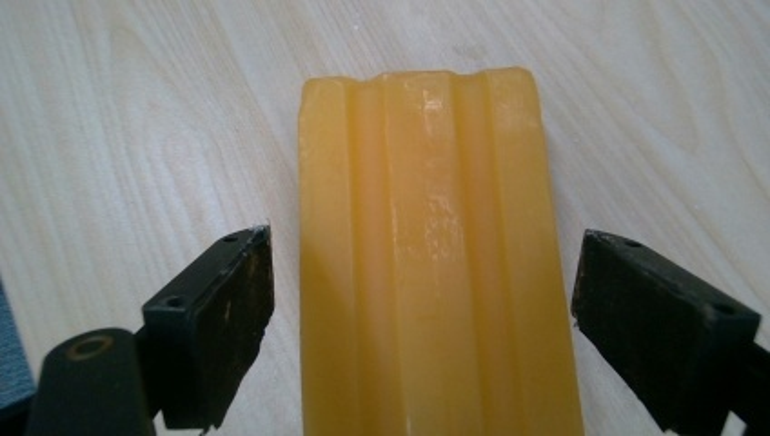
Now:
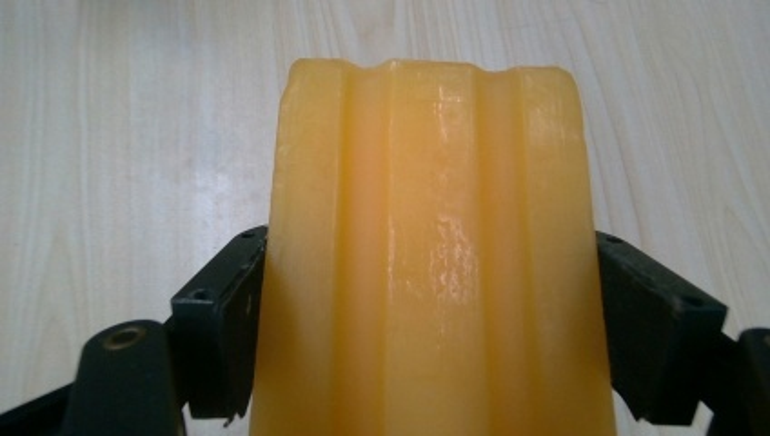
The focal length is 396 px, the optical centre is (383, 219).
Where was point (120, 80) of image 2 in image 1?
out of view
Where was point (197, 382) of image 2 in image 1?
on the gripper
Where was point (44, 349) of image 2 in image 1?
out of view
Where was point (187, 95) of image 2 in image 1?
out of view
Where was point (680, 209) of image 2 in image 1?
out of view
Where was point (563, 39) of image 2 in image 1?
out of view
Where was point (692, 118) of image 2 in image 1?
out of view
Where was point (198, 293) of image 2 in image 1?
on the gripper
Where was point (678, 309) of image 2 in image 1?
on the gripper
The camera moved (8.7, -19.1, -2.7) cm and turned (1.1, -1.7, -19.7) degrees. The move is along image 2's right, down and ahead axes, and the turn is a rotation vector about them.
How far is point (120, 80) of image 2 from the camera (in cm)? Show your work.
Match in image 1: out of view, so can't triangulate
Depth by eye: about 21.9 cm
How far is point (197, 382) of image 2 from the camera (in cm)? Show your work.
Match in image 1: it moves with the camera, so can't triangulate
Depth by eye: about 6.8 cm
